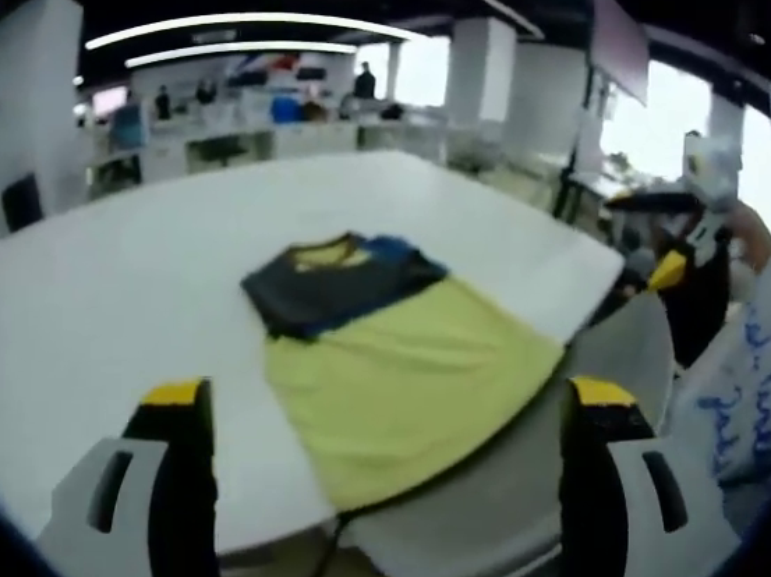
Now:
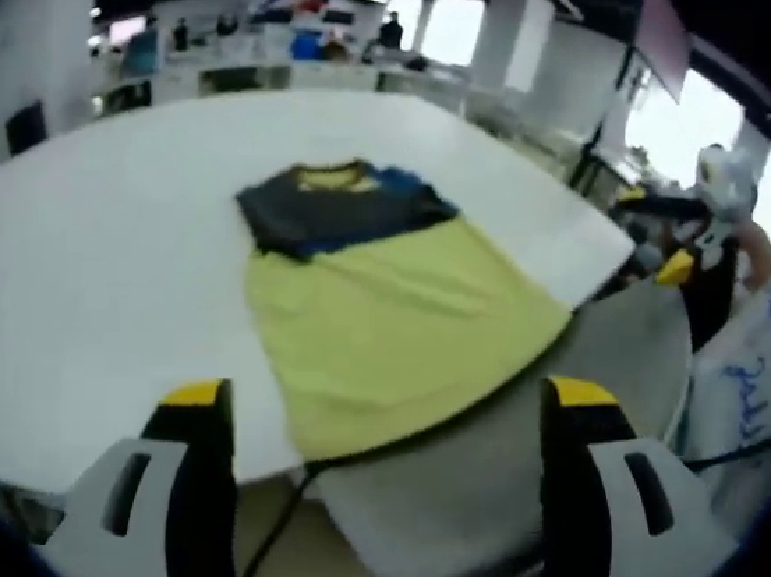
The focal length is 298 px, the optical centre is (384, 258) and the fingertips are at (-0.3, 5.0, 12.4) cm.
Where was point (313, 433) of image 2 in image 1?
[343, 488]
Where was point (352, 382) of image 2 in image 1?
[370, 442]
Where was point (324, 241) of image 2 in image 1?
[328, 320]
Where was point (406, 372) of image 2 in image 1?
[417, 428]
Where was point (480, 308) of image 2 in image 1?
[477, 361]
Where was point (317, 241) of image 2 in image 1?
[321, 321]
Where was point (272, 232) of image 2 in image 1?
[279, 316]
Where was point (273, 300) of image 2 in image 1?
[291, 380]
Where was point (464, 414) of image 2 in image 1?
[473, 457]
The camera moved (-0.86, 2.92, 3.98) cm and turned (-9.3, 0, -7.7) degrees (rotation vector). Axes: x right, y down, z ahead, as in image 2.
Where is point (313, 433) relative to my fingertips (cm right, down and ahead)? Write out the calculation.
Same point in image 1: (343, 488)
Lens distortion: too large to triangulate
Depth ~ 19.5 cm
Right of the camera ~ -5.4 cm
Down from the camera ~ 13.4 cm
From the fingertips = (right, down, depth) - fingertips = (-5.4, 13.4, 19.5) - (-0.3, 5.0, 12.4) = (-5.1, 8.4, 7.1) cm
Would the fingertips close on that exact spot? no
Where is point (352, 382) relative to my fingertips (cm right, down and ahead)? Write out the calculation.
Same point in image 1: (370, 442)
Lens distortion: too large to triangulate
Depth ~ 23.8 cm
Right of the camera ~ -2.7 cm
Down from the camera ~ 10.6 cm
From the fingertips = (right, down, depth) - fingertips = (-2.7, 10.6, 23.8) - (-0.3, 5.0, 12.4) = (-2.4, 5.6, 11.4) cm
Would the fingertips close on that exact spot? no
